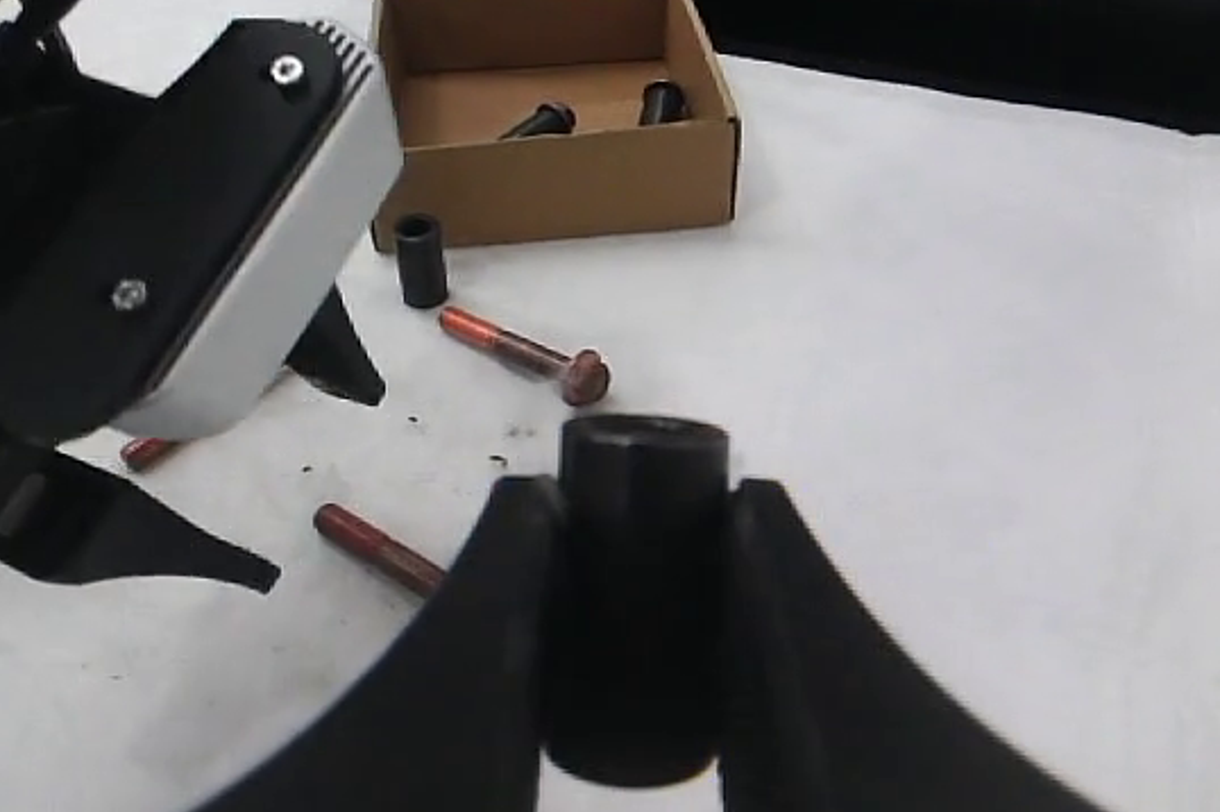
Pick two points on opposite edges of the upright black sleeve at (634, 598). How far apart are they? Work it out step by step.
Actual span: about 3.7 cm
Opposite edges: (626, 788), (642, 416)
Span in the image = sqrt((642 - 626)^2 + (788 - 416)^2) = 372 px
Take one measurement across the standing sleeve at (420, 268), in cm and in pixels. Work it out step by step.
Actual span: about 3.6 cm
Opposite edges: (414, 214), (426, 308)
Span in the image = sqrt((426 - 414)^2 + (308 - 214)^2) = 95 px
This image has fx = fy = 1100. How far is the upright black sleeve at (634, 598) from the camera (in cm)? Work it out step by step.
Distance from the camera = focal length * actual span / span in the image = 1100 * 3.7 / 372 = 10.9 cm
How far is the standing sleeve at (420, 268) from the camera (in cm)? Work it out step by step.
Distance from the camera = focal length * actual span / span in the image = 1100 * 3.6 / 95 = 41.7 cm
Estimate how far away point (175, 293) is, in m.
0.18
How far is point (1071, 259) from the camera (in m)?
0.46
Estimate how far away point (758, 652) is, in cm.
9.3
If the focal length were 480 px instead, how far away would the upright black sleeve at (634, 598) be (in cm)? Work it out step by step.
Distance from the camera = focal length * actual span / span in the image = 480 * 3.7 / 372 = 4.8 cm
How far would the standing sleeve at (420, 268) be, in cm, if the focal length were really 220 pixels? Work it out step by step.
Distance from the camera = focal length * actual span / span in the image = 220 * 3.6 / 95 = 8.3 cm
